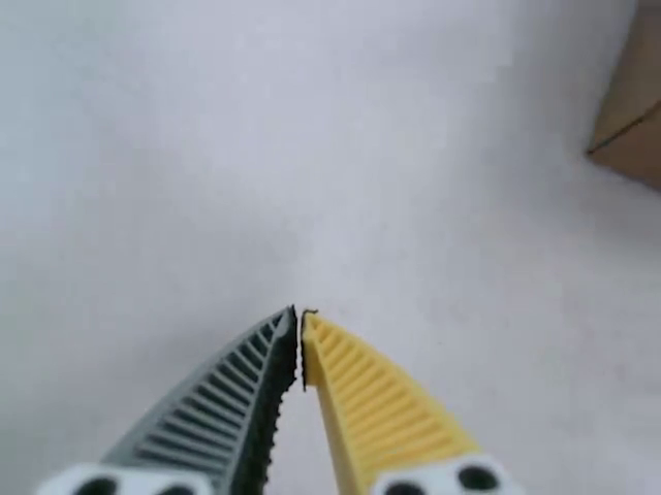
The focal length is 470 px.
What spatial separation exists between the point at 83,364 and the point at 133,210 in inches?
2.02

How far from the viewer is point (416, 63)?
178 millimetres

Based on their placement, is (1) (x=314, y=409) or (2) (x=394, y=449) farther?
(1) (x=314, y=409)

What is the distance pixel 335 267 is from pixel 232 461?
8.7cm

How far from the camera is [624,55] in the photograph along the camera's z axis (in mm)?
183

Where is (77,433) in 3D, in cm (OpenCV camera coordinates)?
(-7.7, 5.6, 14.2)

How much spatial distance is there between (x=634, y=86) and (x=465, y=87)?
56mm

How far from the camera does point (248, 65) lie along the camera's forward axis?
0.565 ft

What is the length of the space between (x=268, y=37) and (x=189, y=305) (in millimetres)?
103

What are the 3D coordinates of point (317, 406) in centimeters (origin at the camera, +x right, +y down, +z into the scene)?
(-0.5, 5.0, 14.9)

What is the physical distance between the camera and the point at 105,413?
144mm

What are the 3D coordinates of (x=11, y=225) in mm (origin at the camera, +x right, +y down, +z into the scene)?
(-105, -8, 153)

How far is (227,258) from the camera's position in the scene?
157 mm

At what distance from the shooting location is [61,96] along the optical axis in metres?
0.164

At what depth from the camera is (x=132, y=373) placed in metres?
0.147

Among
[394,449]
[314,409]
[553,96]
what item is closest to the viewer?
[394,449]

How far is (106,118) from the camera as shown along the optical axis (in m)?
0.163

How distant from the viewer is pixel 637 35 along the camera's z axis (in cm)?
17.6

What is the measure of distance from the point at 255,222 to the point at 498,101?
0.102 m

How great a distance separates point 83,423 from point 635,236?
0.647ft

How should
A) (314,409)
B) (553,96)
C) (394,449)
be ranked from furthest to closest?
(553,96) > (314,409) > (394,449)

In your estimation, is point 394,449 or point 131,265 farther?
point 131,265
